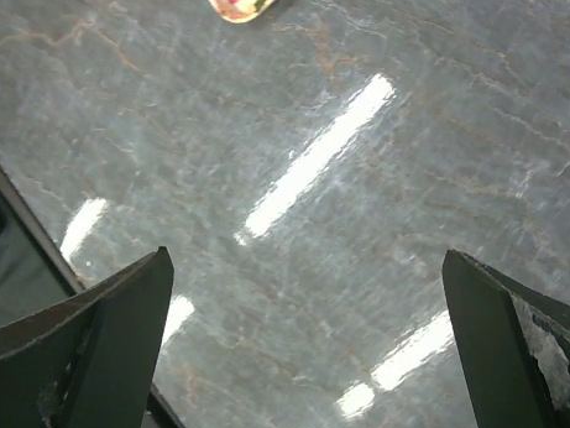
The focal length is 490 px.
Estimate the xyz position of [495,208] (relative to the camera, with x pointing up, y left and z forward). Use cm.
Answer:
(0.4, -13.3, 29.7)

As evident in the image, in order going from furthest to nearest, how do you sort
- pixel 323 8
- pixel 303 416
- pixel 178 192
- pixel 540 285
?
pixel 178 192 → pixel 303 416 → pixel 323 8 → pixel 540 285

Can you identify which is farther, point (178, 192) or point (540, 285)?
point (178, 192)

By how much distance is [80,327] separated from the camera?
9.6 centimetres

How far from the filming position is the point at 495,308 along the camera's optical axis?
108mm

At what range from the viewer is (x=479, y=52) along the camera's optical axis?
29.1 cm

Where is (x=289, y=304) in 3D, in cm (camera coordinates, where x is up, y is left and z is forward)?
(-6.8, -0.4, 36.7)

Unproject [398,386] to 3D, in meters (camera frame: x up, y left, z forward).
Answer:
(-0.120, -0.080, 0.336)

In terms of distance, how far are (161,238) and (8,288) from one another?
0.202 m

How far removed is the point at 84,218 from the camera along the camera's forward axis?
17.69 inches

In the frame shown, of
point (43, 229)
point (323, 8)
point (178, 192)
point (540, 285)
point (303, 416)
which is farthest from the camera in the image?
point (43, 229)

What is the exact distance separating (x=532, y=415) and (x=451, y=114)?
0.798ft

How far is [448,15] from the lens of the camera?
0.297 metres

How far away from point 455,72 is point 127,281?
0.254 m

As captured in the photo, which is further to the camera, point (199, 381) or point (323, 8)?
point (199, 381)

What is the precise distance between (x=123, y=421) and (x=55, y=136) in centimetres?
40.2

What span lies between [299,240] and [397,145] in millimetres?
99

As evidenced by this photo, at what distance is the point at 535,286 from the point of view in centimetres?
29.1

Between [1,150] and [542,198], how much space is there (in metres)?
0.485

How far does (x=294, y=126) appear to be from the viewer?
0.351 m

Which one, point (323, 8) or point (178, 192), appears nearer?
point (323, 8)

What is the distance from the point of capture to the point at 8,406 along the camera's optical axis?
0.073m

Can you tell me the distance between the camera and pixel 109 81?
422 mm
